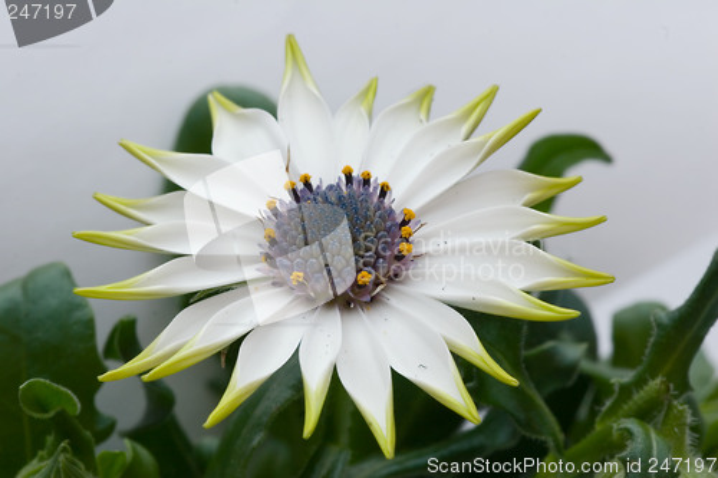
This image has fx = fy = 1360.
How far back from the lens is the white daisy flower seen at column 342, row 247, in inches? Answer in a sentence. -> The white daisy flower seen at column 342, row 247 has a depth from the camera of 5.9 in.
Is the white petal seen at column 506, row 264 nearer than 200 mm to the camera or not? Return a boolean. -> true
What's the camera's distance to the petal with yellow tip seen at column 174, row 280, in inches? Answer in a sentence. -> The camera sees the petal with yellow tip seen at column 174, row 280 at a depth of 5.6 in.
